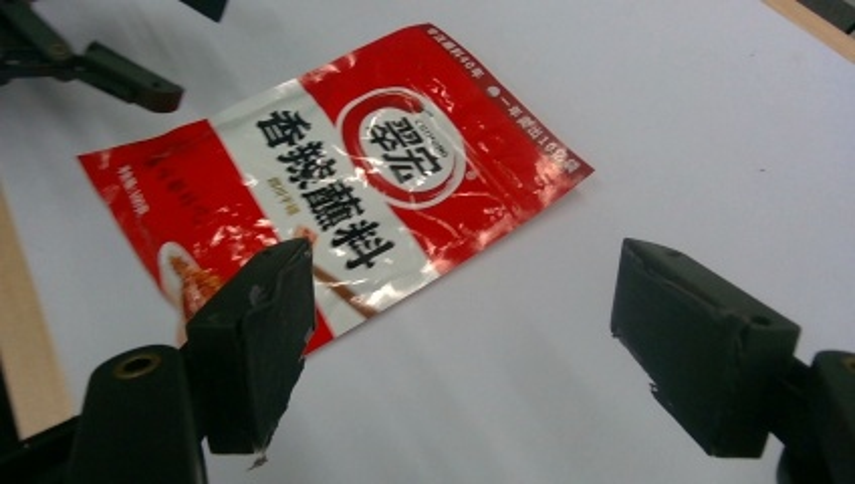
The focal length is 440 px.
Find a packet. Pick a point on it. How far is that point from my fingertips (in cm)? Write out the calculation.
Where the fingertips would meet: pixel (461, 267), depth ≈ 11.2 cm
Packet: pixel (388, 158), depth ≈ 24.5 cm
Ahead = object depth - fingertip depth = 24.5 - 11.2 = 13.3 cm
Right of the fingertips ≈ -3.0 cm
Down from the fingertips ≈ -5.3 cm
Total distance = sqrt(ahead^2 + right^2 + down^2) = sqrt(13.3^2 + (-3.0)^2 + (-5.3)^2) = 14.6 cm
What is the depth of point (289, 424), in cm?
19.2
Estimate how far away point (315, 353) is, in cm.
20.6
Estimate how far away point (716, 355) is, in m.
0.07
